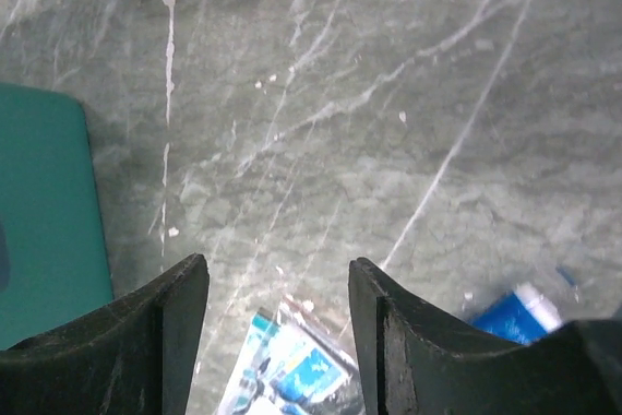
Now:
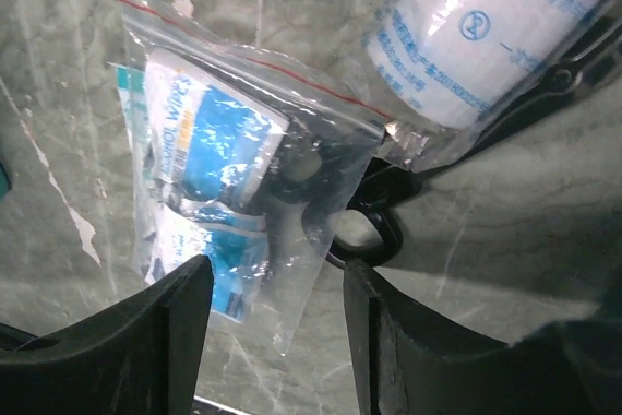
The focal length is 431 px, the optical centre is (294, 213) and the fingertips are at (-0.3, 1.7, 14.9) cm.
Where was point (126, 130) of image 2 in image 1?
[241, 344]
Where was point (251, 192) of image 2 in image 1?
[315, 403]
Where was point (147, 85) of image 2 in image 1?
[281, 336]
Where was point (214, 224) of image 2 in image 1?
out of view
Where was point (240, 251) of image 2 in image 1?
out of view
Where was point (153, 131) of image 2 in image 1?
[272, 356]
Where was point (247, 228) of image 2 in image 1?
out of view
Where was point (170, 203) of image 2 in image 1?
[270, 398]
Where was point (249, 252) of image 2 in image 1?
out of view
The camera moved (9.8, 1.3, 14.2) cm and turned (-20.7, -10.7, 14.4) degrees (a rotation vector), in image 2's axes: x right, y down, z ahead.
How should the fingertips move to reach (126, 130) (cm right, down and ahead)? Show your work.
Match in image 1: (241, 344)
Lens distortion: small
Without the rotation = (241, 344) rotated by (20.7, 10.7, -14.4) degrees = (336, 184)
Shift in x = 336 - 126 = 210 px
Pixels from centre = 336 - 294 = 42 px
Depth = (focal length · move right - pixels from centre · move ahead) / shift = (431 · 9.8 - 42 · 14.2) / 210 = (4223.8 - 596.4) / 210 = 3627.4 / 210 = 17.3 cm
Right of the camera = (x - centre x) · depth / focal length = (126 - 294) · 17.3 / 431 = -6.7 cm
Down from the camera = (y - centre y) · depth / focal length = (130 - 213) · 17.3 / 431 = -3.3 cm
Offset = (right, down, depth) - fingertips = (-6.7, -3.3, 17.3) - (-0.3, 1.7, 14.9) = (-6.4, -5.0, 2.4) cm
If I closed now, would that point be between the fingertips? no
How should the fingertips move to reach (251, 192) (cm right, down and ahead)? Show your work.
Match in image 1: (315, 403)
Lens distortion: small
Without the rotation = (315, 403) rotated by (20.7, 10.7, -14.4) degrees = (418, 220)
Shift in x = 418 - 251 = 167 px
Pixels from centre = 418 - 294 = 124 px
Depth = (focal length · move right - pixels from centre · move ahead) / shift = (431 · 9.8 - 124 · 14.2) / 167 = (4223.8 - 1760.8) / 167 = 2463 / 167 = 14.7 cm
Right of the camera = (x - centre x) · depth / focal length = (251 - 294) · 14.7 / 431 = -1.5 cm
Down from the camera = (y - centre y) · depth / focal length = (192 - 213) · 14.7 / 431 = -0.7 cm
Offset = (right, down, depth) - fingertips = (-1.5, -0.7, 14.7) - (-0.3, 1.7, 14.9) = (-1.2, -2.4, -0.2) cm
If I closed now, would that point be between the fingertips? no
